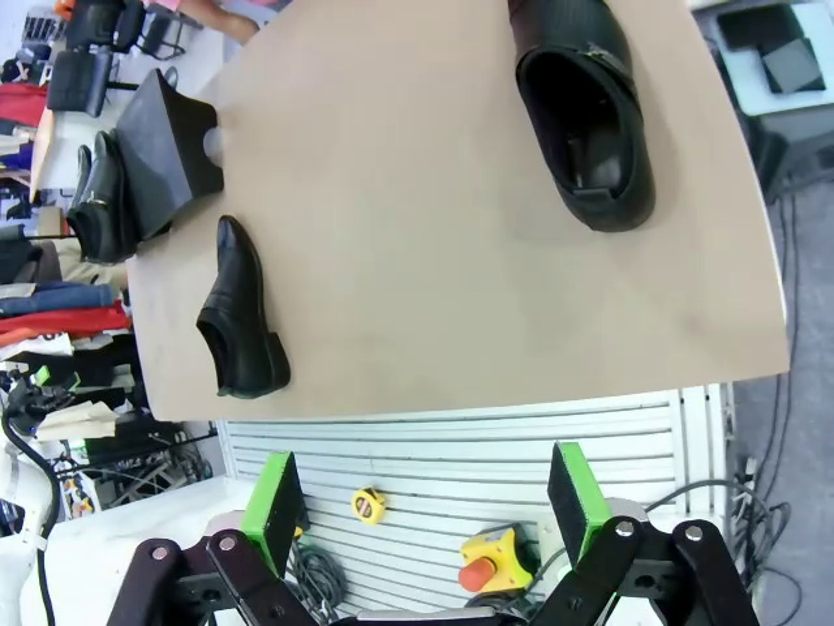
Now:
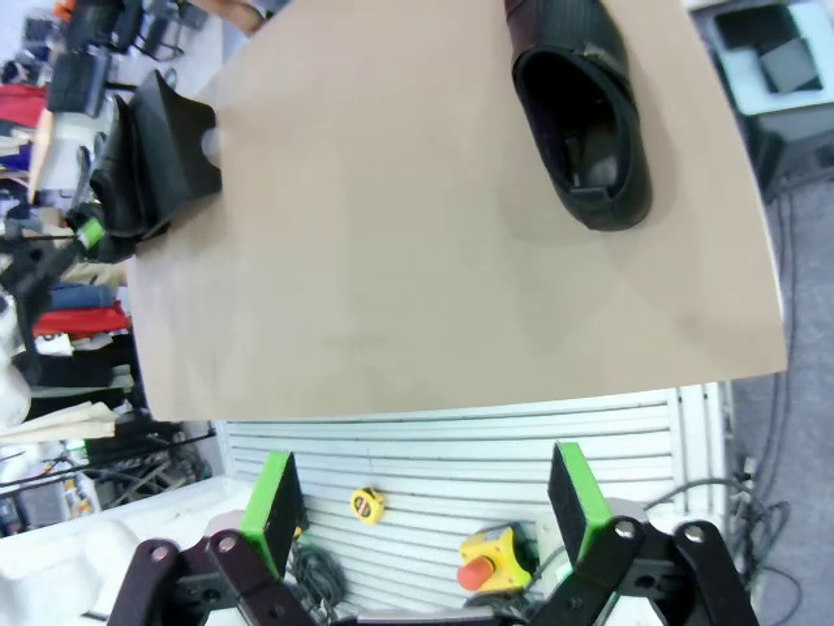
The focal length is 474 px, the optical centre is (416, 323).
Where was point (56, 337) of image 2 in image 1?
[57, 336]
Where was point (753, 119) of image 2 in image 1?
[756, 119]
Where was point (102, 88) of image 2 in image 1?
[103, 87]
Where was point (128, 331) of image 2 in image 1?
[129, 331]
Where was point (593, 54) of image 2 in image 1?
[597, 53]
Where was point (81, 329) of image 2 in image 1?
[81, 328]
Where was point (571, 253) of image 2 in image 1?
[574, 254]
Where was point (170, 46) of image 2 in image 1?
[171, 44]
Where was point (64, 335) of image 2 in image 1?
[64, 335]
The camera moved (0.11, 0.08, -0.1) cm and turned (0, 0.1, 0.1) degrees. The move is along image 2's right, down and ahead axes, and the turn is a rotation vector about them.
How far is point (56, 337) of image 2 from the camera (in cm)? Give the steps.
Match in image 1: (57, 336)
Lens distortion: too large to triangulate
Estimated depth ≈ 149.2 cm
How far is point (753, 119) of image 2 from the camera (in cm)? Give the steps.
Match in image 1: (756, 119)
Lens distortion: too large to triangulate
Estimated depth ≈ 63.1 cm
